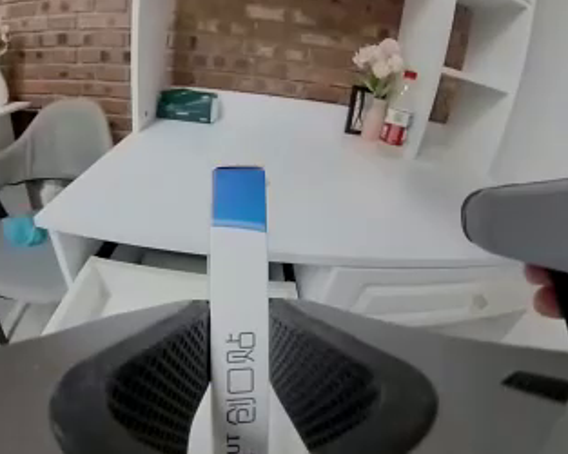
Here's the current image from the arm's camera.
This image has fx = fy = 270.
From the camera's viewpoint, the closer of the box near 238,313 and the drawer near 133,289 is the box.
Taking depth into account, the drawer near 133,289 and pixel 352,157 are 0.567 m apart.
Pixel 215,382 sits 0.105 m from the camera.
Comparing pixel 314,144 and pixel 229,198, the smaller distance from the camera belongs to pixel 229,198.
Pixel 258,133 and pixel 309,198 differ in depth, and the closer of them is pixel 309,198.
The distance between the camera and pixel 352,157 comes out to 0.669 m.
Pixel 218,197 sits 0.105 m from the camera.
